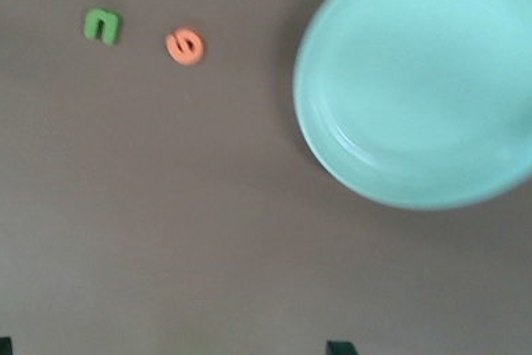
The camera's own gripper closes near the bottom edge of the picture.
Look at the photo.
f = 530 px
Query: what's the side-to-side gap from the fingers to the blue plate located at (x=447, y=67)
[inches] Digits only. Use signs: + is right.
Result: 7.3
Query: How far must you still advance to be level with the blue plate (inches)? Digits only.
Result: 9.0
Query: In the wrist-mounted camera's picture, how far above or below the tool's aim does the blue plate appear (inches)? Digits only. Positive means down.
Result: -3.9
